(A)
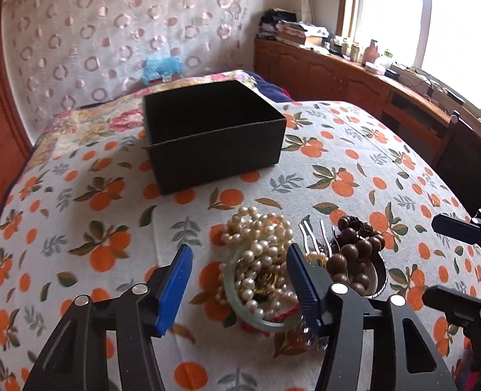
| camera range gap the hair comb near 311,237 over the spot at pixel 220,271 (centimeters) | 2 |
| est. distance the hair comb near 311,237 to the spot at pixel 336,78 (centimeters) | 149 |
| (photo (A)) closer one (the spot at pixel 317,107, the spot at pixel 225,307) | spot at pixel 225,307 |
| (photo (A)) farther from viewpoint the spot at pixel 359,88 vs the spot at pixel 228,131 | spot at pixel 359,88 |
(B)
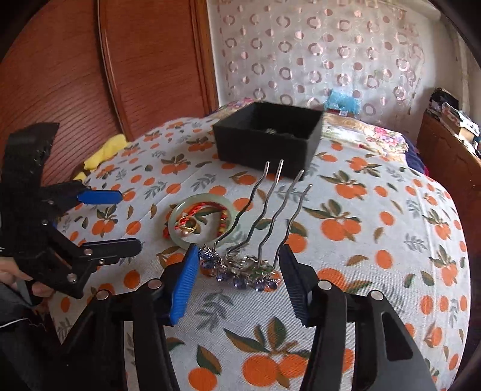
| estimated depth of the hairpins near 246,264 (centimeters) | 14 |
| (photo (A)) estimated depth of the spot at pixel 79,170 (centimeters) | 21 |
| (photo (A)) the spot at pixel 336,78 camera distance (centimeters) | 121 |
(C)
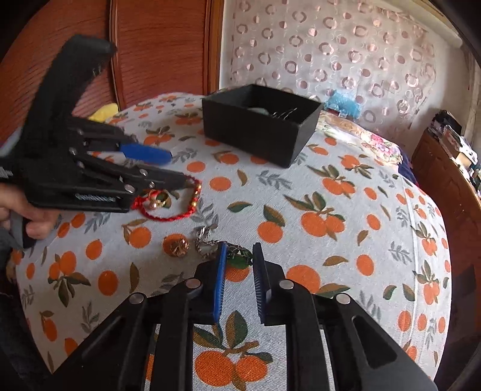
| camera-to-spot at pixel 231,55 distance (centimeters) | 171 |
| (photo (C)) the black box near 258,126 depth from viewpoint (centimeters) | 19 |
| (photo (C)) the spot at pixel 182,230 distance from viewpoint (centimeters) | 15 |
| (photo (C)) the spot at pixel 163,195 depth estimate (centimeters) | 17 |
